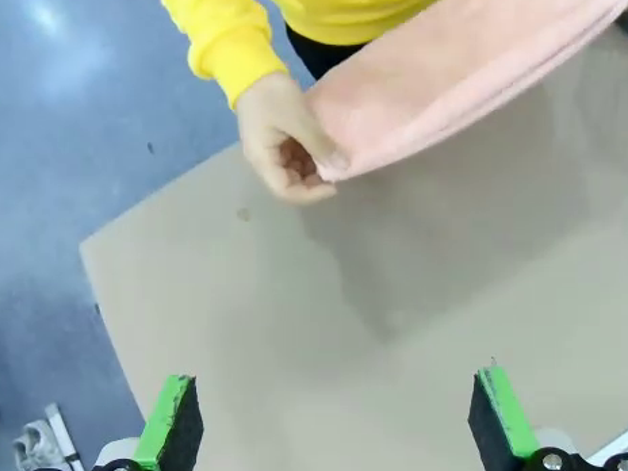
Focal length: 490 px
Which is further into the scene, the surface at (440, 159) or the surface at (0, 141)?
The surface at (0, 141)

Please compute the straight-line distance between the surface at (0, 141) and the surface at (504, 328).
2.242 m

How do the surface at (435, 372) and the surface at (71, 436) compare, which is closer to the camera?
The surface at (435, 372)

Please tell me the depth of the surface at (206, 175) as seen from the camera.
0.684 m

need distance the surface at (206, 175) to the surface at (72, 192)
1.366 m

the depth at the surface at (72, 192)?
1.785 m

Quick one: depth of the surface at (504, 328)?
0.564 m

